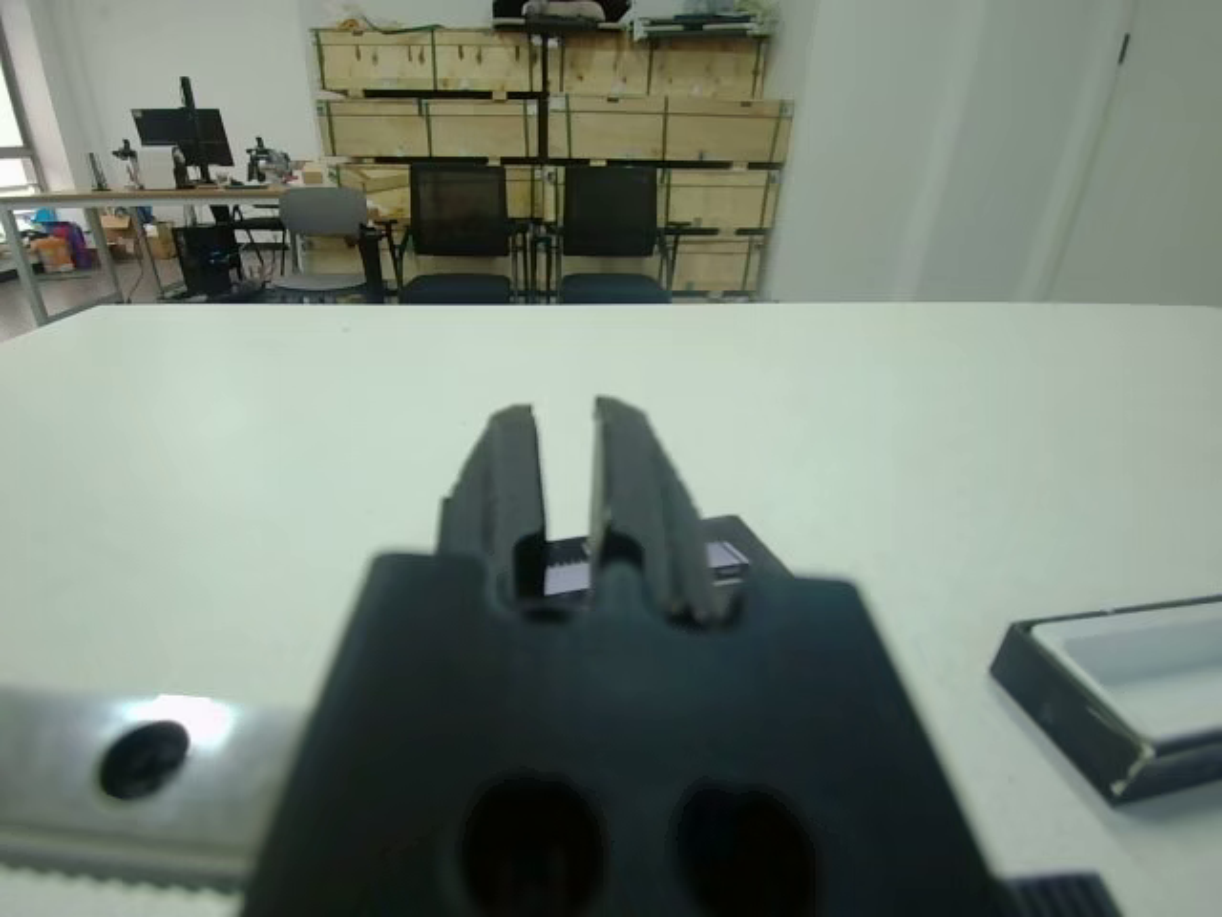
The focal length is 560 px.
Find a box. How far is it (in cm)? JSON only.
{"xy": [1138, 725], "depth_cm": 14.1}
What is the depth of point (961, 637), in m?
0.207
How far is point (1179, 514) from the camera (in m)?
0.277
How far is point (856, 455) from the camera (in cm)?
32.6
